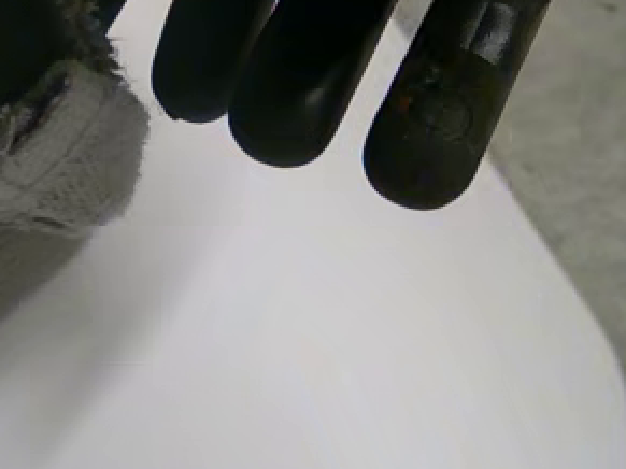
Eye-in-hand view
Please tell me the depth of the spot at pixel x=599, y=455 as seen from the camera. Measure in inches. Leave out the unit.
19.6
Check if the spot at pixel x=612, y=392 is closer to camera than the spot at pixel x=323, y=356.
No.
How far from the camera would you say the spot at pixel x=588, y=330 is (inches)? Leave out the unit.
23.3
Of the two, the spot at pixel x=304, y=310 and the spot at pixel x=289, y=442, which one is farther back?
spot at pixel x=304, y=310
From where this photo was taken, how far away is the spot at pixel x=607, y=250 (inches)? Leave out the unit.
23.6
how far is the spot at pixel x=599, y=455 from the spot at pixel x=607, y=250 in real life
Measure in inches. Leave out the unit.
6.0
